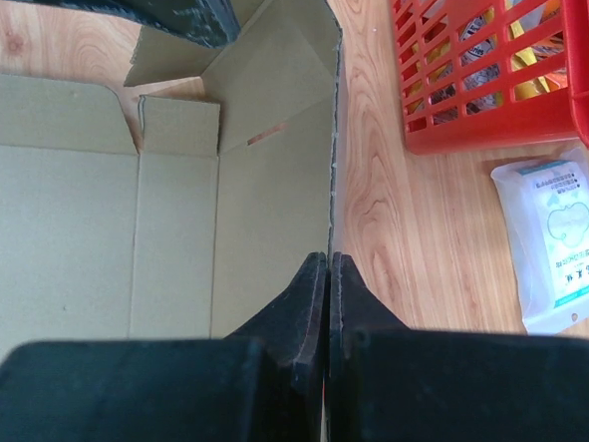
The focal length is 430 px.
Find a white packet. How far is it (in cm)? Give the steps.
Location: (557, 236)
Edges: (537, 160), (572, 326)
Apparent size = √((572 − 537)² + (326 − 160)²) = 170 px
Real size ≈ 16.1 cm
Distance = focal length × real size / apparent size = 430 × 16.1 / 170 = 40.7 cm
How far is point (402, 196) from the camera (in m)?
0.382
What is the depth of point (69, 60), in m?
0.315
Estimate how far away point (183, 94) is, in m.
0.330
